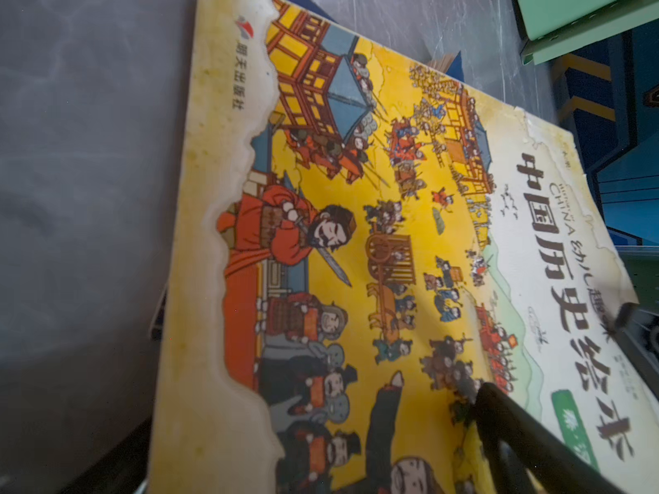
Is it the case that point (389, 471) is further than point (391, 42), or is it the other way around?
point (391, 42)

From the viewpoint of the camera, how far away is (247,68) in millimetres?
95

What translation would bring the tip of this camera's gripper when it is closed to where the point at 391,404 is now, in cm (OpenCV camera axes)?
(1.6, -0.5, -1.1)

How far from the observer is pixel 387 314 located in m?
0.093

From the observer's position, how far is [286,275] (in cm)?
8.3

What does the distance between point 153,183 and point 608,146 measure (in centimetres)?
76.5

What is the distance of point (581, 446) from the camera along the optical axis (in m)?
0.110

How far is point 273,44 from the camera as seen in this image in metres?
0.102

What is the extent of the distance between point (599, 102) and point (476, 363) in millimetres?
629

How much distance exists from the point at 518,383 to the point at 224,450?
107mm

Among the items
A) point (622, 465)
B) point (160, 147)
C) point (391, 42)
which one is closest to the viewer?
point (160, 147)

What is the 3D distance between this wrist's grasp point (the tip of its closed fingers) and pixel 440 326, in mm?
44

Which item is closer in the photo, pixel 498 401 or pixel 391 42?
pixel 498 401

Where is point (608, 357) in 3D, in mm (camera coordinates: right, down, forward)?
(140, 51, 133)

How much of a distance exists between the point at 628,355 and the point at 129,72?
0.241m

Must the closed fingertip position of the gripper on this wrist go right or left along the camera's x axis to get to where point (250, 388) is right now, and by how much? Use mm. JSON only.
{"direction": "left", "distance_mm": 23}

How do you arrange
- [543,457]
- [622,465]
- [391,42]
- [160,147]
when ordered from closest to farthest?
1. [543,457]
2. [160,147]
3. [622,465]
4. [391,42]

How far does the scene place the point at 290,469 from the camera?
0.070 metres

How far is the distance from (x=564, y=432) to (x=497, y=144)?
0.130 meters

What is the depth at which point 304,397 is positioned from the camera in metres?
0.076

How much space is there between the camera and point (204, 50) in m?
0.090

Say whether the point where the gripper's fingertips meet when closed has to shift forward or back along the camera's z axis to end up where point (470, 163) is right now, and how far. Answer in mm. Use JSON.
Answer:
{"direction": "forward", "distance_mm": 41}

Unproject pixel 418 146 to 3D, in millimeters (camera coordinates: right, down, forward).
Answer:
(40, -42, 122)

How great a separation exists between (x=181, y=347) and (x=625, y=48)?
0.665 m

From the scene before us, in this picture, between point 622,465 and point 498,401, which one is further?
point 622,465

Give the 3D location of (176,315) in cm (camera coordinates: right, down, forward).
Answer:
(-3.7, 1.6, 7.0)

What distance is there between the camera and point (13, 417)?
0.246ft
